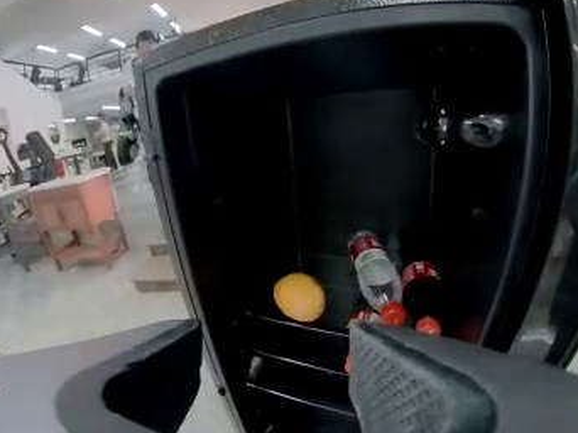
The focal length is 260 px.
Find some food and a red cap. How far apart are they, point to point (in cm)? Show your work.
Food: at (298, 293), depth ≈ 36.4 cm
Red cap: at (392, 315), depth ≈ 31.3 cm
Offset in the image plane ≈ 12.8 cm
Depth offset = 36.4 - 31.3 = 5.1 cm
Straight-line distance = sqrt(offset in the image plane^2 + depth offset^2) = sqrt(12.8^2 + 5.1^2) = 13.8 cm
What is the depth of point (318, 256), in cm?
58.4
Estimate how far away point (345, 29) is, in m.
0.167
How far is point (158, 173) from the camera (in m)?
0.292
